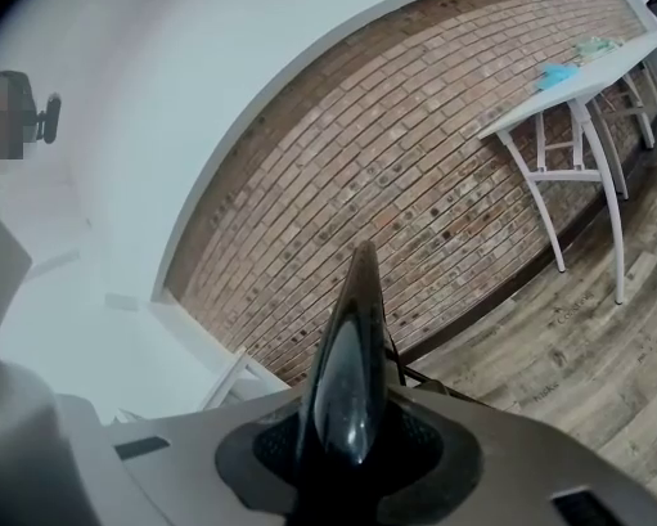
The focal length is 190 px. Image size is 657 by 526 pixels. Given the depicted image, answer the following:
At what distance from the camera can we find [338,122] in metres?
0.720

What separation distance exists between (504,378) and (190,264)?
1.666m

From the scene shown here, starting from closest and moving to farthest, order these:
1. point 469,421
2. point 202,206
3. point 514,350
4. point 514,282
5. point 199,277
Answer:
1. point 469,421
2. point 514,350
3. point 514,282
4. point 202,206
5. point 199,277

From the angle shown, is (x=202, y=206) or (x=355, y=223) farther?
(x=202, y=206)

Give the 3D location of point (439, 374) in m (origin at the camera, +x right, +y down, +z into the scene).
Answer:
(0.525, 0.530, 0.738)

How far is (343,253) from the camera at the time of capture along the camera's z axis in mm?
864

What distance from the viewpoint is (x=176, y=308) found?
1.174 meters

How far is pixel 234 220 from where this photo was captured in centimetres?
93.0

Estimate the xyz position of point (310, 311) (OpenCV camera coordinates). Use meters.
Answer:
(-0.096, 0.253, 0.985)

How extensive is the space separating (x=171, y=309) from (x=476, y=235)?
184.0 centimetres

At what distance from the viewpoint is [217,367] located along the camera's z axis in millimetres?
1107

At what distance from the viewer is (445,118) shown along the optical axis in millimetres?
619

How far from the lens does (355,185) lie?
77.6 cm

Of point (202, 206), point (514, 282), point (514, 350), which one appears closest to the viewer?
point (514, 350)

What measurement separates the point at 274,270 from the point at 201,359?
2.678 feet

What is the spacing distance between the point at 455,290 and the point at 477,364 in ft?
1.183

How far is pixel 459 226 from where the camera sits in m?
0.722

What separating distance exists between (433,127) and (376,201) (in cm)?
38.9

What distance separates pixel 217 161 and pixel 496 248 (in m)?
1.311

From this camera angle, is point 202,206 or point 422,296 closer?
point 422,296

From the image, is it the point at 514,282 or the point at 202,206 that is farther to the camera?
the point at 202,206

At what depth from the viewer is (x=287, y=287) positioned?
97.2cm

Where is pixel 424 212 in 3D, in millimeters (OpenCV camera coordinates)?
(394, -218, 742)
